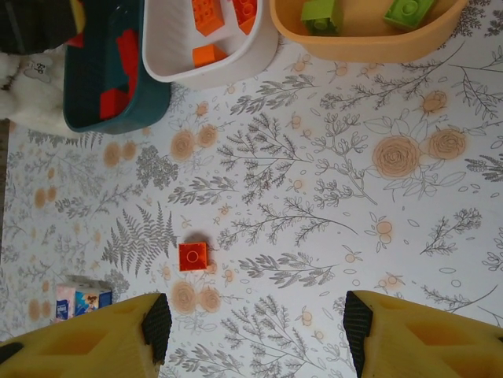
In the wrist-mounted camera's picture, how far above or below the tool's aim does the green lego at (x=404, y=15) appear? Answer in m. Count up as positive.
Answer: +0.097
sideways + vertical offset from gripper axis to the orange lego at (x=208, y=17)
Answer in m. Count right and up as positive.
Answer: -0.054, +0.104
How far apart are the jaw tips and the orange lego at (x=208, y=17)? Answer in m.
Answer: 0.380
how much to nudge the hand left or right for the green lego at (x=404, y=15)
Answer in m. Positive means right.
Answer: +0.135
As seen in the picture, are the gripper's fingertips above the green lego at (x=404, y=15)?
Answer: no
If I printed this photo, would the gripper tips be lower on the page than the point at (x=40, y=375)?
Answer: no
